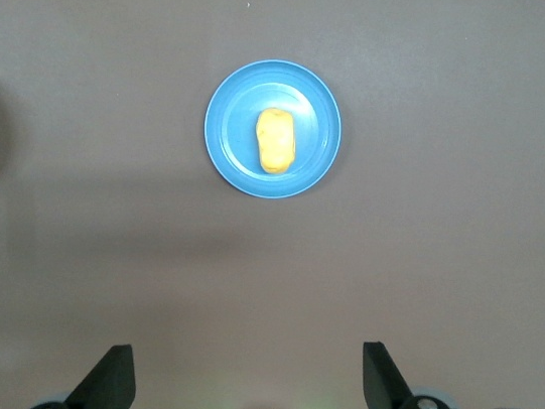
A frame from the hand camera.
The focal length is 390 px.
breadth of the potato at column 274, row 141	5.1 cm
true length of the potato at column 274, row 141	9.2 cm
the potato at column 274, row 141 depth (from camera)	53.7 cm
